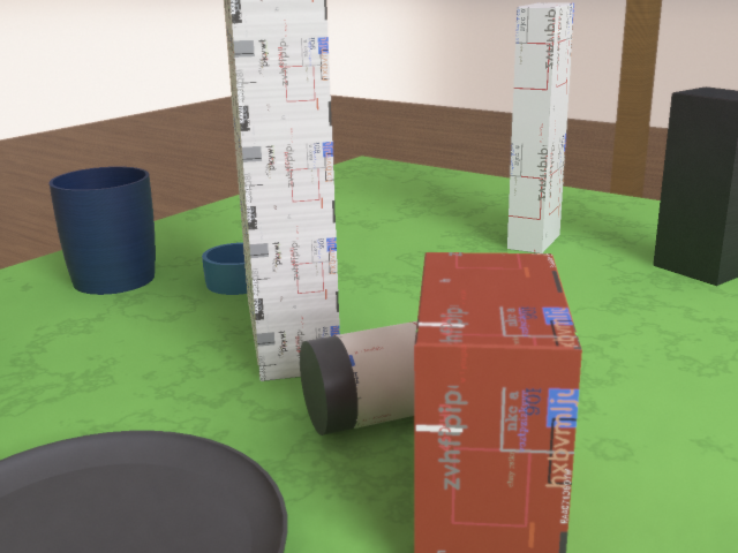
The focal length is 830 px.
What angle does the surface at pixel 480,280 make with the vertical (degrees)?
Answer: 90
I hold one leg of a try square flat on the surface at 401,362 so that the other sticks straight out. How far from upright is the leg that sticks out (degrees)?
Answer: 51
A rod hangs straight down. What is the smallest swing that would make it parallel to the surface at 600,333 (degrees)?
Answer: 90
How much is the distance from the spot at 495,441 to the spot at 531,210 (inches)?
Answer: 14.5
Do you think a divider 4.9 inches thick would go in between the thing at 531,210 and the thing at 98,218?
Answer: yes
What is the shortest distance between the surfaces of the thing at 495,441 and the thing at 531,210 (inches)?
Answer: 10.7
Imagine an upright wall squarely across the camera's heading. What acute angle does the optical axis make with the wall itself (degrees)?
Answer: 69
